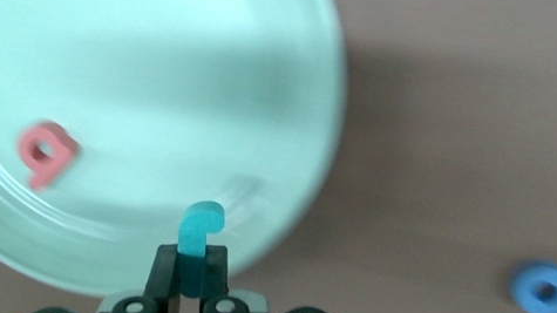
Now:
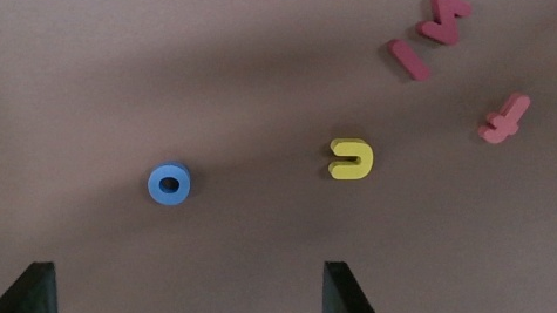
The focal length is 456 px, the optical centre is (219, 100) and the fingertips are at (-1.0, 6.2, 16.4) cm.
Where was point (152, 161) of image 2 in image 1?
[533, 252]
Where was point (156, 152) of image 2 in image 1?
[545, 246]
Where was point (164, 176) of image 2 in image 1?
[545, 281]
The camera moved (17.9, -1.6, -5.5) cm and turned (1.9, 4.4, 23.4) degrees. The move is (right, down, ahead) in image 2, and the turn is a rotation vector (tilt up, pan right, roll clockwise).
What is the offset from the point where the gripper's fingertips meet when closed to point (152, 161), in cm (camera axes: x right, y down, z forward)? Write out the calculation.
In image 1: (533, 252)
Lens distortion: small
Without the rotation = (533, 252) rotated by (-1.9, -4.4, -23.4) degrees = (522, 135)
Disparity in x = 522 - 152 = 370 px
Pixels from centre = 522 - 219 = 303 px
Depth = (focal length * move right - pixels from centre * move ahead) / disparity = (456 * 17.9 - 303 * (-5.5)) / 370 = (8162.4 - (-1666.5)) / 370 = 9828.9 / 370 = 26.6 cm
Right of the camera = (x - centre x) * depth / focal length = (152 - 219) * 26.6 / 456 = -3.9 cm
Down from the camera = (y - centre y) * depth / focal length = (161 - 100) * 26.6 / 456 = 3.6 cm
From the fingertips = (right, down, depth) - fingertips = (-3.9, 3.6, 26.6) - (-1.0, 6.2, 16.4) = (-2.9, -2.6, 10.2) cm
Between the fingers? no
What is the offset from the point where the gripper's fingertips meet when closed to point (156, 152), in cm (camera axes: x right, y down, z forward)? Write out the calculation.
In image 1: (545, 246)
Lens distortion: small
Without the rotation = (545, 246) rotated by (-1.9, -4.4, -23.4) degrees = (529, 125)
Disparity in x = 529 - 156 = 373 px
Pixels from centre = 529 - 219 = 310 px
Depth = (focal length * move right - pixels from centre * move ahead) / disparity = (456 * 17.9 - 310 * (-5.5)) / 373 = (8162.4 - (-1705)) / 373 = 9867.4 / 373 = 26.5 cm
Right of the camera = (x - centre x) * depth / focal length = (156 - 219) * 26.5 / 456 = -3.7 cm
Down from the camera = (y - centre y) * depth / focal length = (152 - 100) * 26.5 / 456 = 3.0 cm
From the fingertips = (right, down, depth) - fingertips = (-3.7, 3.0, 26.5) - (-1.0, 6.2, 16.4) = (-2.7, -3.2, 10.1) cm
Between the fingers? no
